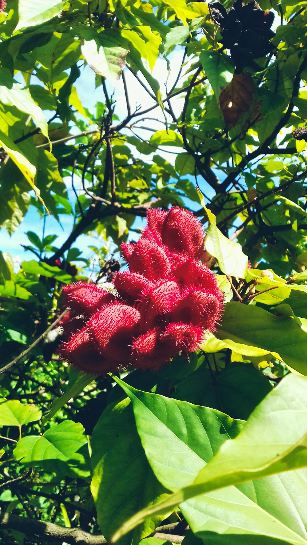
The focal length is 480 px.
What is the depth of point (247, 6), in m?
0.51
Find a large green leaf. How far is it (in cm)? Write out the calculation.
Pixel: (225, 389)
Opposite edges: (176, 389), (270, 389)
Apparent size = 270 - 176 = 94 px
Real size ≈ 7.0 cm
Depth = focal length × real size / apparent size = 480 × 7.0 / 94 = 35.7 cm
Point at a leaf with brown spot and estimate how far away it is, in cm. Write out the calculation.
Pixel: (236, 98)
Opposite edges: (226, 126), (246, 72)
Apparent size = √((246 - 226)² + (126 - 72)²) = 58 px
Real size ≈ 6.5 cm
Depth = focal length × real size / apparent size = 480 × 6.5 / 58 = 53.8 cm
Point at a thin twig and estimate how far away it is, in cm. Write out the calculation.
Pixel: (111, 170)
Opposite edges: (109, 138), (113, 203)
Apparent size = √((113 - 109)² + (203 - 138)²) = 65 px
Real size ≈ 9.3 cm
Depth = focal length × real size / apparent size = 480 × 9.3 / 65 = 68.7 cm
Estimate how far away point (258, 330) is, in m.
0.35
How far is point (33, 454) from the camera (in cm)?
45.1
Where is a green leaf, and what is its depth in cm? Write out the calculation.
Pixel: (175, 435)
Opposite edges: (114, 379), (212, 456)
Apparent size = √((212 - 114)² + (456 - 379)²) = 125 px
Real size ≈ 7.6 cm
Depth = focal length × real size / apparent size = 480 × 7.6 / 125 = 29.2 cm
